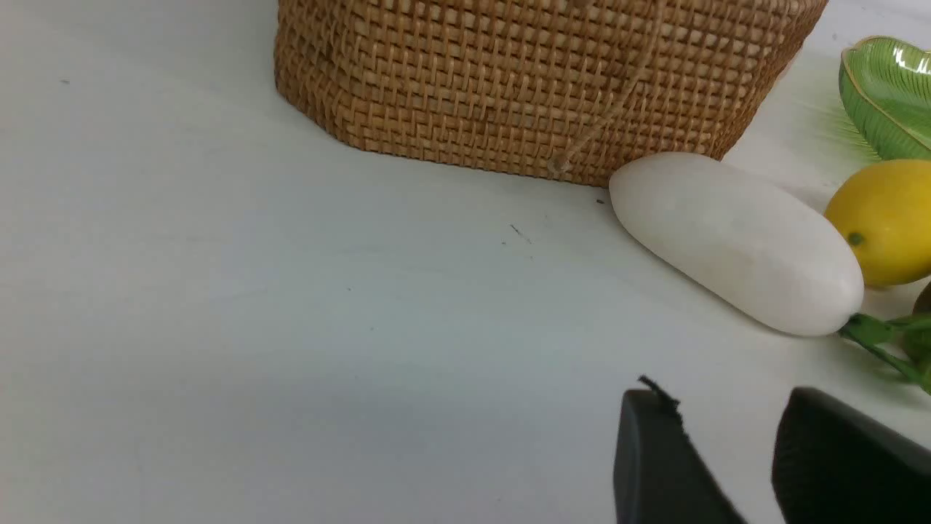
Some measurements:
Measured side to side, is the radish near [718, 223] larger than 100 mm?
No
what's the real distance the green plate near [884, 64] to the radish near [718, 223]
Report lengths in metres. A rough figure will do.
Approximately 0.36 m
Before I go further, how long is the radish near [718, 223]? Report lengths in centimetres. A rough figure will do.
Approximately 12 cm
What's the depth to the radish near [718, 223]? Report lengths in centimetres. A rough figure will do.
Approximately 30 cm
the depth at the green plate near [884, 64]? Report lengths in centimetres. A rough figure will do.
Approximately 54 cm
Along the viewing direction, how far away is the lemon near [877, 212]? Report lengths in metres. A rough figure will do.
Approximately 0.32 m
